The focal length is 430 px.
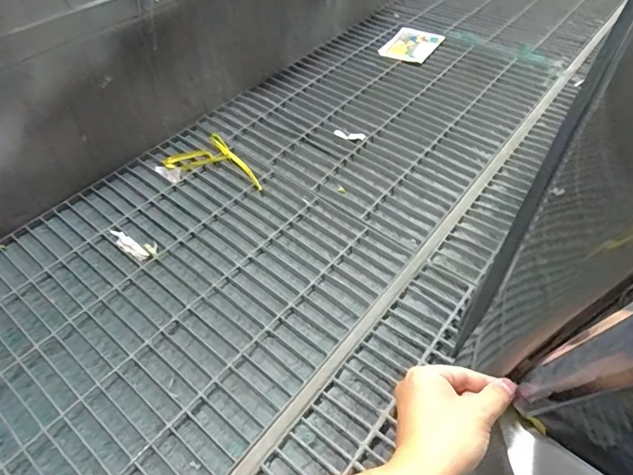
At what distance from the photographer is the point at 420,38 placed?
1.92m

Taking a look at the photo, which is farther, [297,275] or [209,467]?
[297,275]

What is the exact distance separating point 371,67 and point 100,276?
53.34 inches

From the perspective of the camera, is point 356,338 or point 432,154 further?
point 432,154

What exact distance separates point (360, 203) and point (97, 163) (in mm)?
816

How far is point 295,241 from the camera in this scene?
124.4 cm

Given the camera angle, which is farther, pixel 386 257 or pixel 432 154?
pixel 432 154

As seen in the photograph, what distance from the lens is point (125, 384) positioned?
36.61 inches

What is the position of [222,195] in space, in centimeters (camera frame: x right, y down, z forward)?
(-29.6, -13.0, 132.4)

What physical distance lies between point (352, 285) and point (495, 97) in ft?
3.33

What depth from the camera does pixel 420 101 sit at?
65.60 inches

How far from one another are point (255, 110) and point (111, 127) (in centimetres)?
52.9

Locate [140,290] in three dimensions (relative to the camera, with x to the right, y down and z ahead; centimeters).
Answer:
(-46.1, 13.8, 109.2)

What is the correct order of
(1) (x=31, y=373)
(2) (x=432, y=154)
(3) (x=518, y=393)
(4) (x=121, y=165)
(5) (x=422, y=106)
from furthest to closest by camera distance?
(5) (x=422, y=106) > (2) (x=432, y=154) > (4) (x=121, y=165) > (1) (x=31, y=373) > (3) (x=518, y=393)

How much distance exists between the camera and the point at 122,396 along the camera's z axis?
2.996 ft

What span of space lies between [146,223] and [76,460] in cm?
62.8

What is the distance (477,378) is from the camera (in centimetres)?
38.3

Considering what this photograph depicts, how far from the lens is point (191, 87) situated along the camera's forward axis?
139.1 cm

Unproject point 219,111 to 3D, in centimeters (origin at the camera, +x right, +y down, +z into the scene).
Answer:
(-34.6, -44.9, 151.4)

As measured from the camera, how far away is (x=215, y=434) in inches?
34.66

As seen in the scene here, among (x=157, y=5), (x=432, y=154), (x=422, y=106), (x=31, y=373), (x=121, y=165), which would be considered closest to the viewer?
(x=31, y=373)

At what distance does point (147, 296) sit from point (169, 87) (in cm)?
68.5

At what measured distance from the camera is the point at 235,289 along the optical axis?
111.7 centimetres
